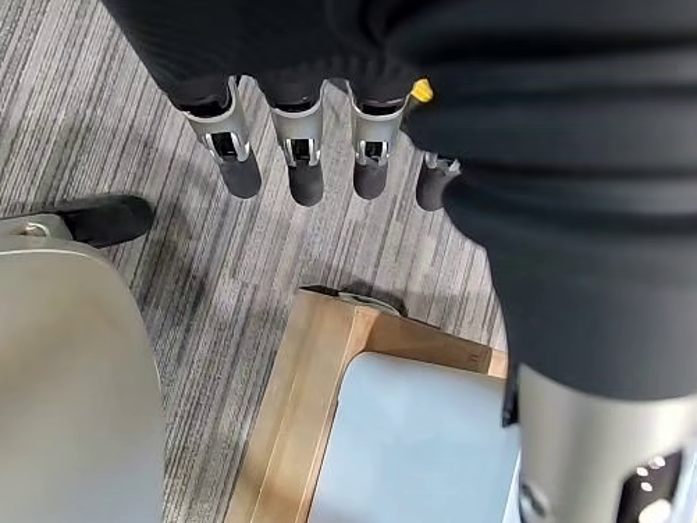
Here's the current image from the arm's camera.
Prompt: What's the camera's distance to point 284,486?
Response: Around 57.6 cm

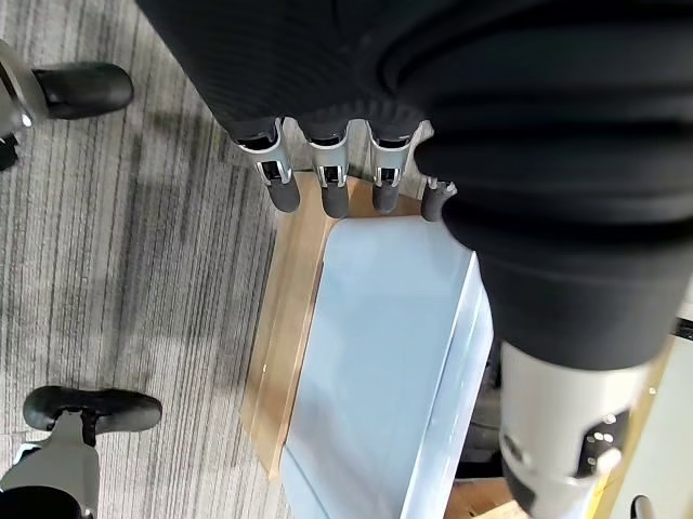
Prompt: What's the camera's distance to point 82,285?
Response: Around 50.6 cm

